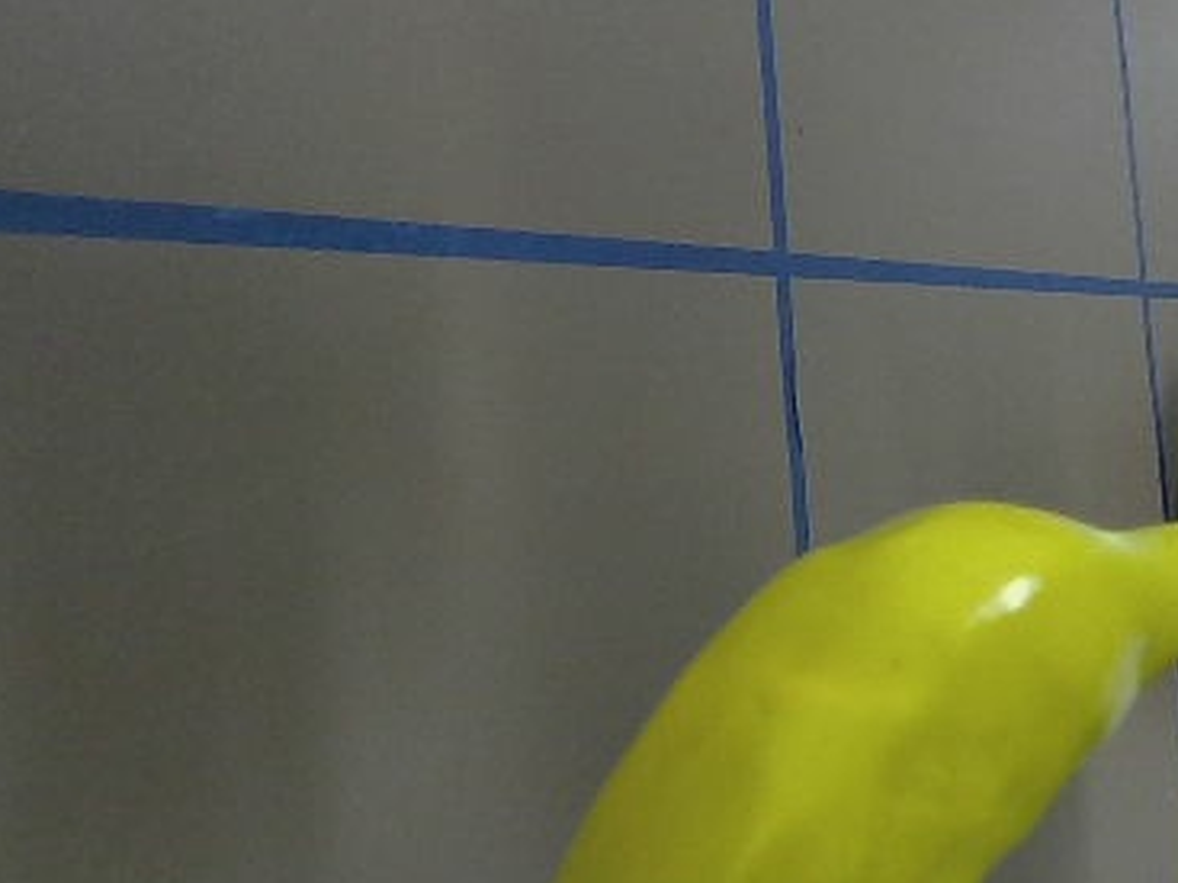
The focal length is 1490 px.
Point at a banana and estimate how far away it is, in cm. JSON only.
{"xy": [778, 865], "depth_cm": 15.3}
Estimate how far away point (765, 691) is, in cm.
16.6
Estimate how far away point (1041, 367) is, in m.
0.779
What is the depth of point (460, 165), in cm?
46.5
